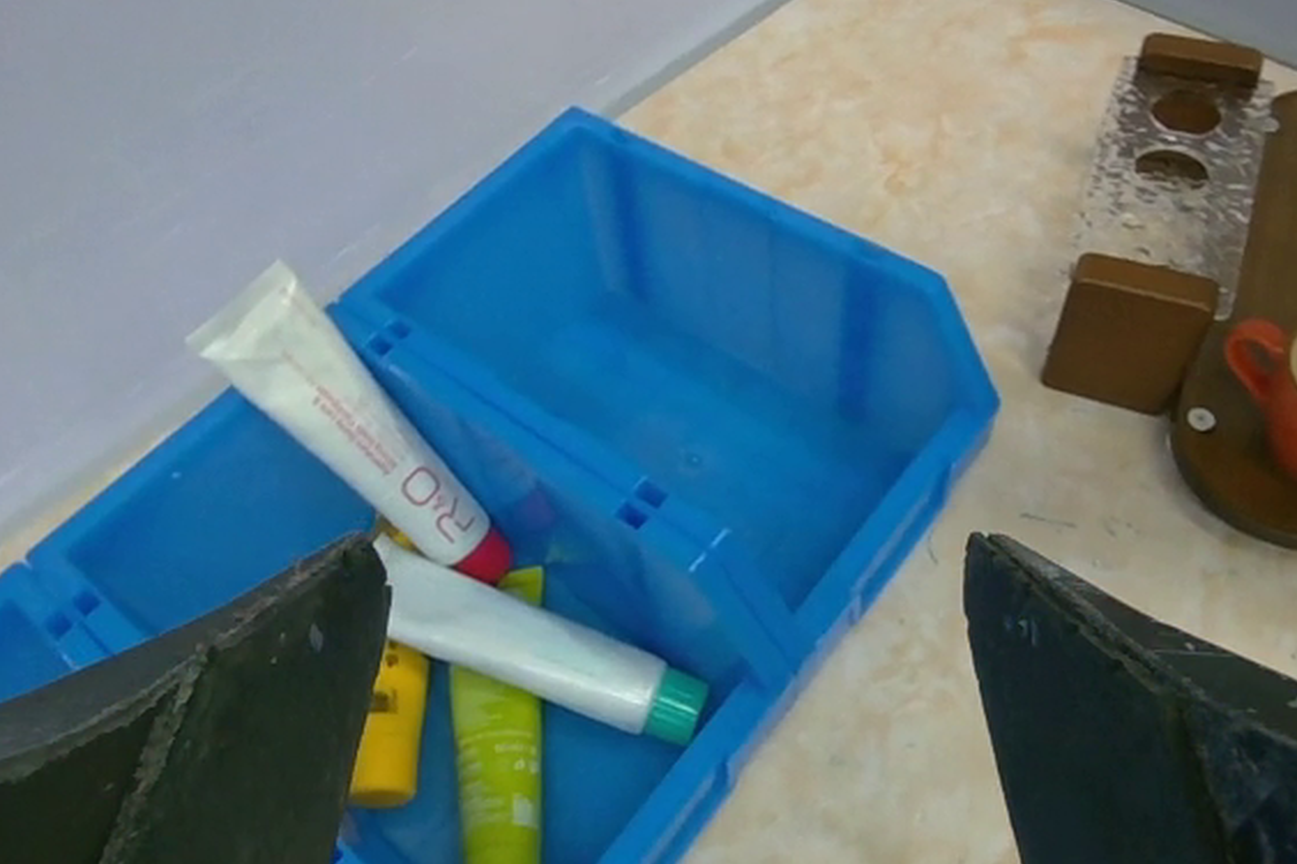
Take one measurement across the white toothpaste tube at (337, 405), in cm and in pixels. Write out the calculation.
True size ≈ 15.9 cm
Endpoints: (233, 301), (505, 573)
Apparent size = √((505 − 233)² + (573 − 301)²) = 385 px
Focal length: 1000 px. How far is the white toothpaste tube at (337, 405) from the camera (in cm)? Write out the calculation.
Depth = focal length × true size ÷ apparent size = 1000 × 15.9 ÷ 385 = 41.3 cm
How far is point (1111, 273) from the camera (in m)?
0.432
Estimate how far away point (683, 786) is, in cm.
34.6
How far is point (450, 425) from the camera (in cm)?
39.8
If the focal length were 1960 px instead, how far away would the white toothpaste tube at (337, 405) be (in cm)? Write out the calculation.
Depth = focal length × true size ÷ apparent size = 1960 × 15.9 ÷ 385 = 80.9 cm
